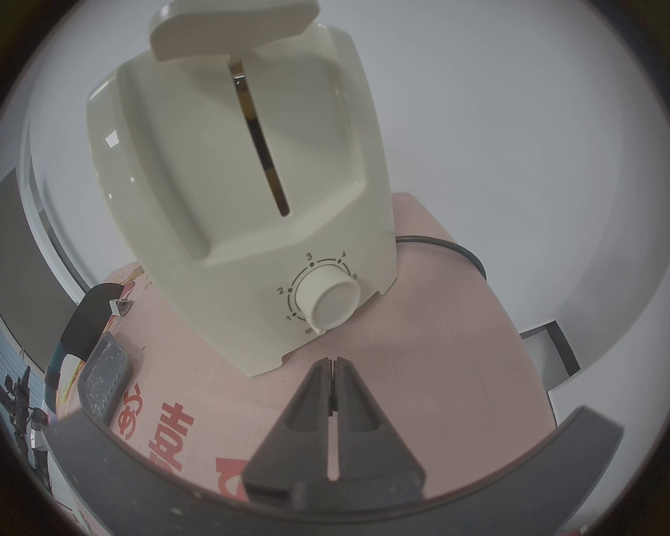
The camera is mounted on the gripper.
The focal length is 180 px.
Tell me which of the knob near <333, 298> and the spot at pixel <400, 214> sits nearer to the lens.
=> The knob near <333, 298>
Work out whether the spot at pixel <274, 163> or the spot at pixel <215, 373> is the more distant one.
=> The spot at pixel <215, 373>
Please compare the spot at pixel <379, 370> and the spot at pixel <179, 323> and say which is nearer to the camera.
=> The spot at pixel <379, 370>
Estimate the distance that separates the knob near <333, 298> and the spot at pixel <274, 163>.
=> 0.060 meters
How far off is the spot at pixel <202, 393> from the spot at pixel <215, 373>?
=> 0.017 meters
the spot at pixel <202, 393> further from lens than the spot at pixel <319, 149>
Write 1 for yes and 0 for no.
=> 1
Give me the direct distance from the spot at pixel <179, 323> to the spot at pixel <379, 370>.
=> 0.196 meters
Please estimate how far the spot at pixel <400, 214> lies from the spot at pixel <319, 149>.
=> 0.185 meters
